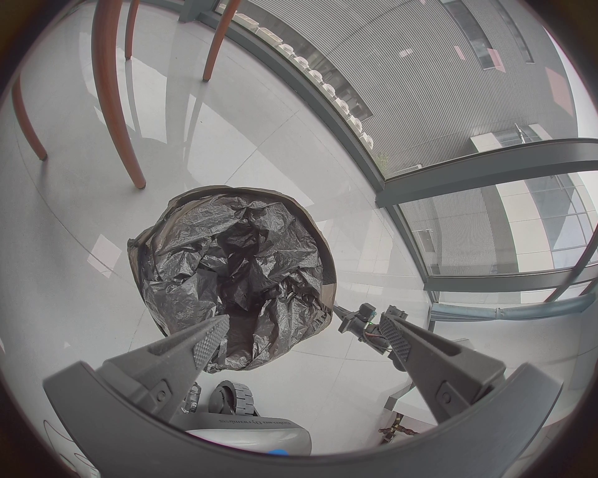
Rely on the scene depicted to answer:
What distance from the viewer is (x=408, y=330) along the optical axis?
0.205 ft

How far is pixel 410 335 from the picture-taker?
5.8 cm

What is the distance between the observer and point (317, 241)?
0.205 m
